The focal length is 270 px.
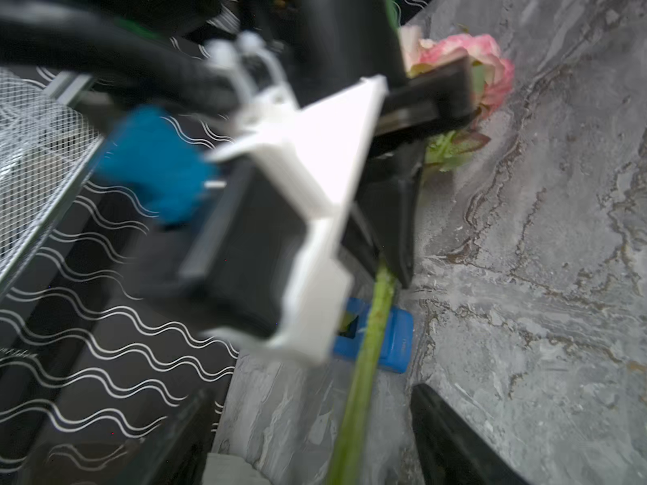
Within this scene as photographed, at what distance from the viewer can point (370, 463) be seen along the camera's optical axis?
242 millimetres

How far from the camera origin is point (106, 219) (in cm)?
39.3

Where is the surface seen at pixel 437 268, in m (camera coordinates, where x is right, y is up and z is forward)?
(0.108, -0.022, 0.262)

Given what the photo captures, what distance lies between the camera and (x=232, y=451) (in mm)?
379

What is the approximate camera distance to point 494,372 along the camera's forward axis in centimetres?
20.3

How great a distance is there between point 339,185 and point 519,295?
203 millimetres

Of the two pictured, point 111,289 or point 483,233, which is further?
point 111,289

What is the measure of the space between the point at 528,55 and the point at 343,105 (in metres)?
0.308

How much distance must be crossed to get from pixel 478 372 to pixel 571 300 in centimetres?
7.7

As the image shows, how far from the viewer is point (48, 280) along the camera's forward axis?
0.351m

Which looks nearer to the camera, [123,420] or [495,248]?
[495,248]

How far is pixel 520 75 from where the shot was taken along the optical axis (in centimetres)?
27.3

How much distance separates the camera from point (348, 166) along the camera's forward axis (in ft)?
0.249

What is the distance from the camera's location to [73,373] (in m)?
0.361

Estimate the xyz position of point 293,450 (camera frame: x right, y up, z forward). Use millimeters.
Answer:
(-33, -211, 305)

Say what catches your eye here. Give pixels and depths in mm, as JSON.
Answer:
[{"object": "bright blue plastic tape dispenser", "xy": [396, 340], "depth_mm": 238}]

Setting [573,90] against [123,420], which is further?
[123,420]

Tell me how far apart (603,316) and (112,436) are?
55.0cm
